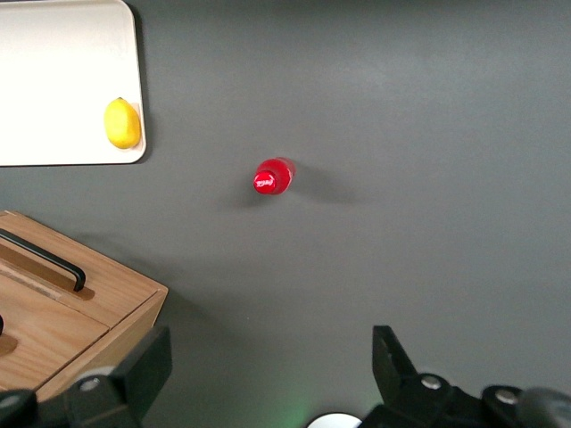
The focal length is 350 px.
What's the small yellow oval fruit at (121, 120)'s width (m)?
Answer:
0.053
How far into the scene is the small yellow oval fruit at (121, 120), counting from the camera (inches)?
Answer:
22.0
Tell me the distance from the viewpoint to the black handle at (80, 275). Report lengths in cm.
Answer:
52.1
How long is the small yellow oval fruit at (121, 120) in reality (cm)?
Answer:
8.0
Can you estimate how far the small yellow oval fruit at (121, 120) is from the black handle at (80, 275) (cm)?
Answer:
25.4
